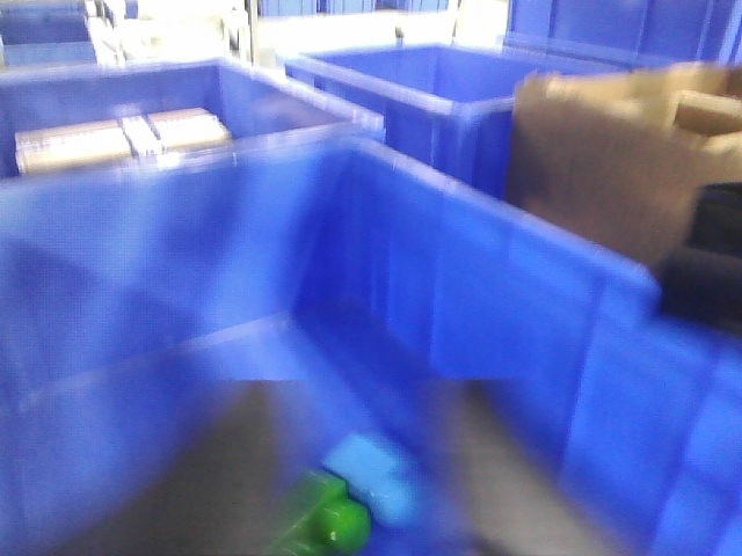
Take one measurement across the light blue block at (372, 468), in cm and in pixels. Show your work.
Actual size ≈ 6.4 cm
Endpoints: (343, 438), (415, 513)
Size in the image = √((415 - 343)² + (513 - 438)²) = 104 px
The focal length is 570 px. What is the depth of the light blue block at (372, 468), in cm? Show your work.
Distance = focal length · actual size / size in the image = 570 · 6.4 / 104 = 35.1 cm
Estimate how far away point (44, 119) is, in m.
0.779
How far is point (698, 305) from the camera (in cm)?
26.5
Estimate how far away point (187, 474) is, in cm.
8.8
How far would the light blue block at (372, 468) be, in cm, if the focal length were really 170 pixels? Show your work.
Distance = focal length · actual size / size in the image = 170 · 6.4 / 104 = 10.5 cm
